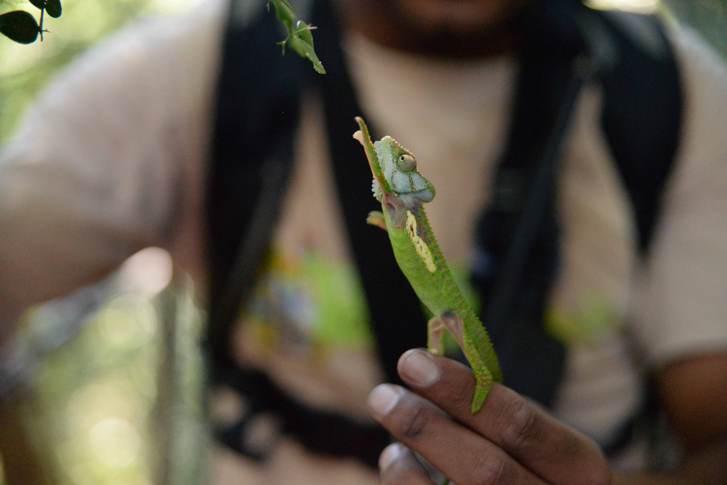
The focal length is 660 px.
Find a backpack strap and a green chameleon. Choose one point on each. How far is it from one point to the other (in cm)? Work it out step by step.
Backpack strap: pixel (641, 112), depth ≈ 47.6 cm
Green chameleon: pixel (425, 257), depth ≈ 22.4 cm
Offset across the image ≈ 20.4 cm
Depth offset = 47.6 − 22.4 = 25.2 cm
Total distance = √(offset across the image² + depth offset²) = √(20.4² + 25.2²) = 32.4 cm
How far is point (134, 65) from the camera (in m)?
0.465
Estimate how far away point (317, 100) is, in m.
0.463
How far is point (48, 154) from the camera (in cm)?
42.1
